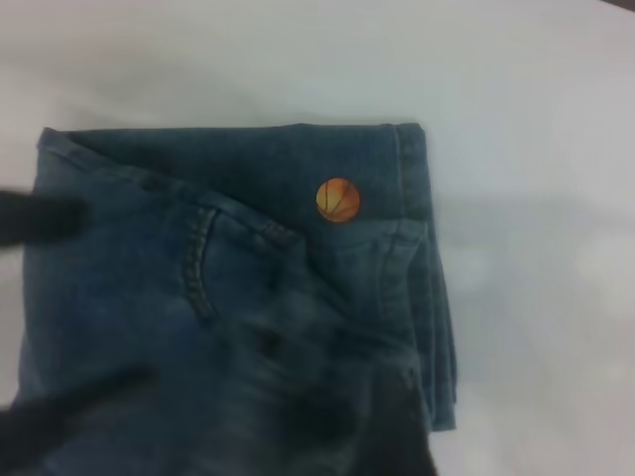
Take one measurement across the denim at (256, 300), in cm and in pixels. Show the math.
True size ≈ 25.0 cm
Edges: (25, 302), (447, 299)
Size in the image = sqrt((447 - 25)^2 + (302 - 299)^2) = 422 px
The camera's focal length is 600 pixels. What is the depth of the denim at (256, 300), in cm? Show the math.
Distance from the camera = focal length * true size / size in the image = 600 * 25.0 / 422 = 35.5 cm
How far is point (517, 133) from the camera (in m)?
0.372
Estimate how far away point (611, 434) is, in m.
0.361
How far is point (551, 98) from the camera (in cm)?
37.1
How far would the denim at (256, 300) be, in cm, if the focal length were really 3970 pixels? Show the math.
Distance from the camera = focal length * true size / size in the image = 3970 * 25.0 / 422 = 235.2 cm
